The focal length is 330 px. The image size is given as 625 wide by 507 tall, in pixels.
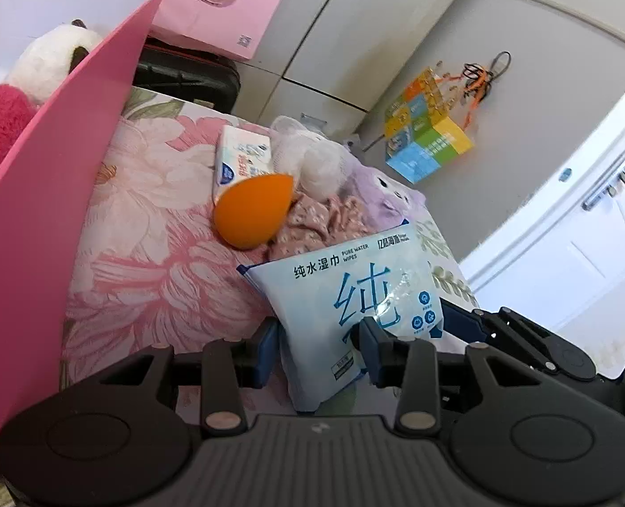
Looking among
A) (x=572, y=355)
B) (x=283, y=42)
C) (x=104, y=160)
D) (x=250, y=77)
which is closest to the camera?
(x=572, y=355)

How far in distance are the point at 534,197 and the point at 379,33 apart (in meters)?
0.655

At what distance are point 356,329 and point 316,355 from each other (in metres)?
0.025

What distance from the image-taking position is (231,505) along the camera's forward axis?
0.039 meters

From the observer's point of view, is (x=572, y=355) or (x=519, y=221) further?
(x=519, y=221)

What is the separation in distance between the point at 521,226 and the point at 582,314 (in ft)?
3.131

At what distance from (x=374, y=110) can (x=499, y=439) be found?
114.0 centimetres

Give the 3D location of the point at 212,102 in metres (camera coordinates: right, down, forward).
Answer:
(-0.226, -0.338, 0.664)

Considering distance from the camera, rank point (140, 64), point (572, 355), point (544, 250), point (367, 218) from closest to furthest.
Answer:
point (572, 355) → point (367, 218) → point (140, 64) → point (544, 250)

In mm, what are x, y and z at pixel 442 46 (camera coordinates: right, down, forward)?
(398, -637, 816)

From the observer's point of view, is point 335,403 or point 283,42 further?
point 283,42

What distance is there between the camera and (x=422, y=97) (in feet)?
2.373

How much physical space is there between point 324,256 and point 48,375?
13.5 centimetres

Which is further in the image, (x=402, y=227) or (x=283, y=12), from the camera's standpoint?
(x=283, y=12)

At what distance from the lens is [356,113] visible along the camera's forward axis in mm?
1050

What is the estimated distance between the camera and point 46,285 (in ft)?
0.258

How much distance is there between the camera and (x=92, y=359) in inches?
4.61

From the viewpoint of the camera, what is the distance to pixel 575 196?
1.795 feet

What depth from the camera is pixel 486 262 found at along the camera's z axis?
0.689 metres

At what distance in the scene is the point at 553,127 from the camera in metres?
0.508

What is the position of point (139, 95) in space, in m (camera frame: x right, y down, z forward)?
(-0.157, -0.142, 0.244)

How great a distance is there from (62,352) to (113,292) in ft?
0.138

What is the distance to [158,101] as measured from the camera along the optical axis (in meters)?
0.254
